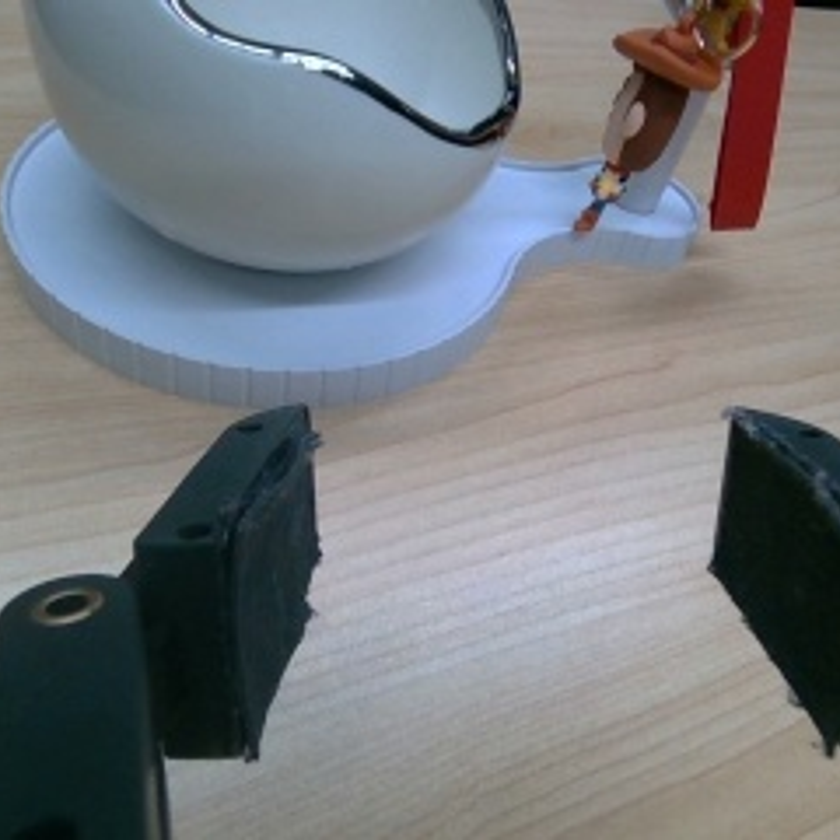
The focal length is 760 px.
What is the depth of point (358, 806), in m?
0.153
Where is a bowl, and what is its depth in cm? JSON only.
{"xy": [260, 120], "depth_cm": 16.9}
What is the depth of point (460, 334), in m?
0.235
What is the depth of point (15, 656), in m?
0.060
